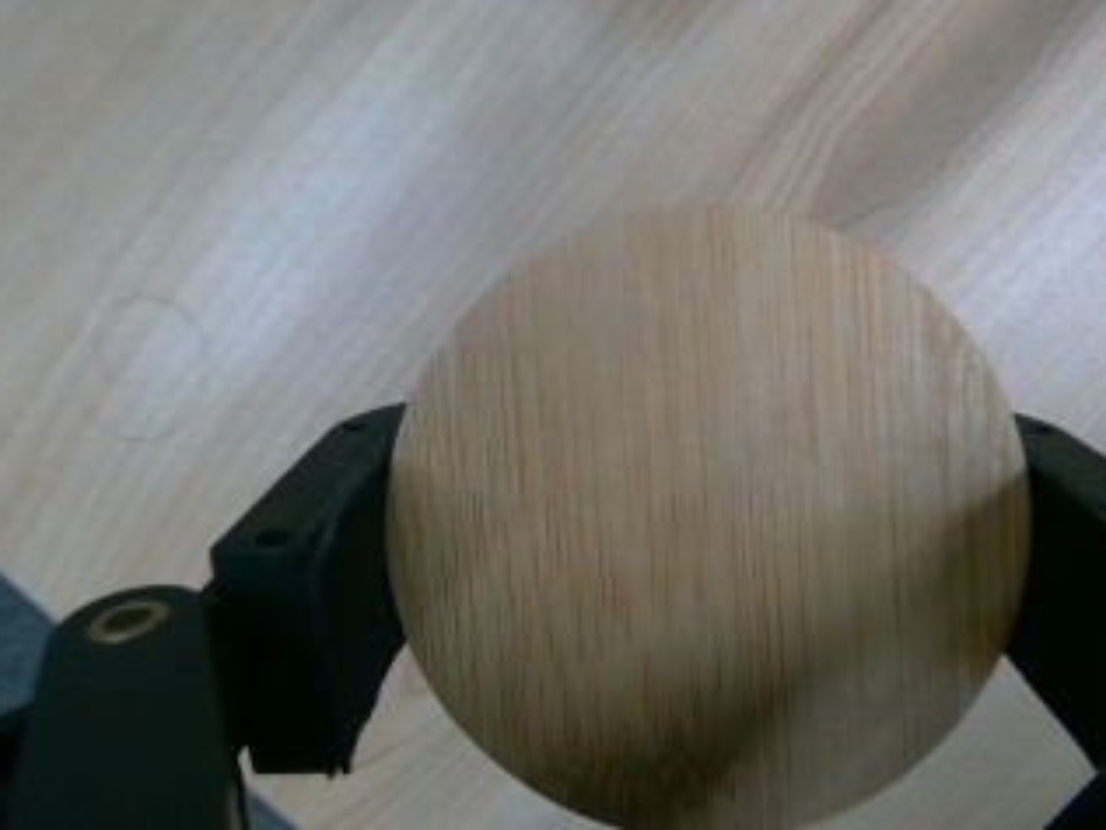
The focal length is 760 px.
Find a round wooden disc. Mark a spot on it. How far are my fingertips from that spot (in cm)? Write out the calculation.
Where the fingertips would meet: at (674, 460), depth ≈ 11.4 cm
Round wooden disc: at (708, 502), depth ≈ 7.0 cm
Forward = object depth - fingertip depth = 7.0 - 11.4 = -4.4 cm
Right of the fingertips ≈ 0.0 cm
Down from the fingertips ≈ 0.1 cm
Total distance = sqrt(forward^2 + right^2 + down^2) = sqrt((-4.4)^2 + 0.0^2 + 0.1^2) = 4.4 cm
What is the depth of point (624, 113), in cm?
18.0
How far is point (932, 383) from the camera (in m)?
0.069
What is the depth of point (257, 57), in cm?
18.2
